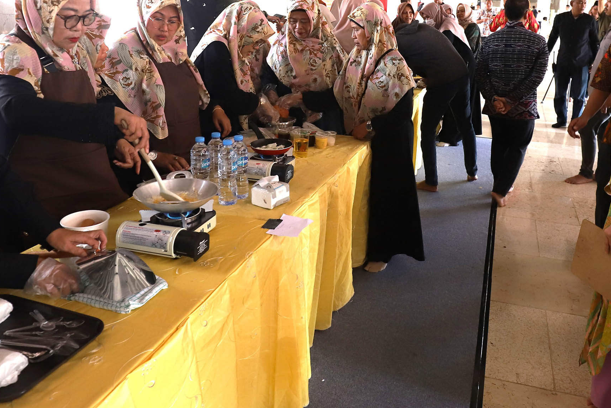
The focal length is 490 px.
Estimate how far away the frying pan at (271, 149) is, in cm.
210.0
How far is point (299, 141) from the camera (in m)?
2.28
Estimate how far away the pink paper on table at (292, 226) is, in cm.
150.7
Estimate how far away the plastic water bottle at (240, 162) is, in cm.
187.6
